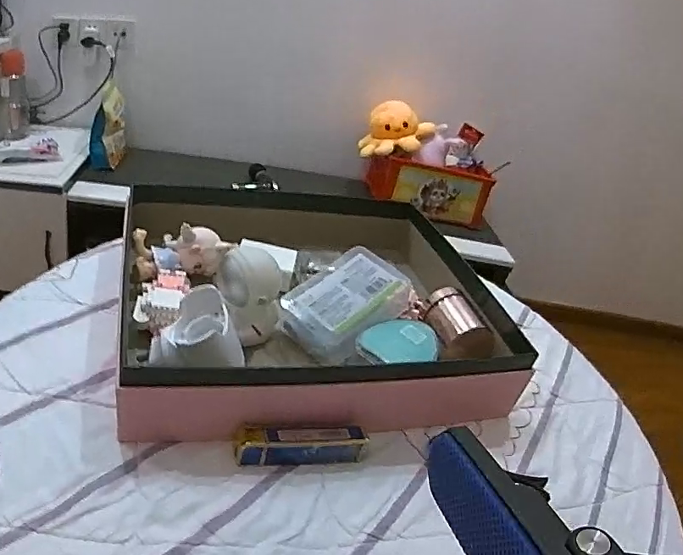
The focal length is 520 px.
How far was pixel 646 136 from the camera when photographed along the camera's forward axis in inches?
64.96

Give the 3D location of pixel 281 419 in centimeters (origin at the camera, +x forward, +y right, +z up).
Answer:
(30.1, -3.3, -8.4)

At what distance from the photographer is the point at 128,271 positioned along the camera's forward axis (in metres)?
0.335

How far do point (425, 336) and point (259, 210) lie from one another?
0.201 m

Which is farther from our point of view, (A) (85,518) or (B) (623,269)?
(B) (623,269)

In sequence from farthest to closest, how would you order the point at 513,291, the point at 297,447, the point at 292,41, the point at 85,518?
the point at 513,291
the point at 292,41
the point at 297,447
the point at 85,518

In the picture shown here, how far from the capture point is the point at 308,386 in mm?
293

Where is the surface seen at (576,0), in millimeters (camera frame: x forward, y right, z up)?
(1374, 802, 845)

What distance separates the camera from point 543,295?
1.949m

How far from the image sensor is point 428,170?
54.63 inches

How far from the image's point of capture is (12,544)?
194 mm

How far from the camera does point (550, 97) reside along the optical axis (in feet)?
5.047

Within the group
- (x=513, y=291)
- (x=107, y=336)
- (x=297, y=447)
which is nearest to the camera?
(x=297, y=447)

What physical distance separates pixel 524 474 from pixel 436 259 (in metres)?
0.218

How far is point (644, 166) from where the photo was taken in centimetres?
171.3

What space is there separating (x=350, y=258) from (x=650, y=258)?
2026mm

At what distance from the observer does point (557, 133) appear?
1609 mm

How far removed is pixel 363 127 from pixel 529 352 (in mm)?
1260

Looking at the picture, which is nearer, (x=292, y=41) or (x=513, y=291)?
(x=292, y=41)

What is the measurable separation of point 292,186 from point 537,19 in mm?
940

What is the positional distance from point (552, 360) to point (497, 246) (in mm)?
1020

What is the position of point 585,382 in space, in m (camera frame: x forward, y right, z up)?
(0.442, 0.231, -0.093)
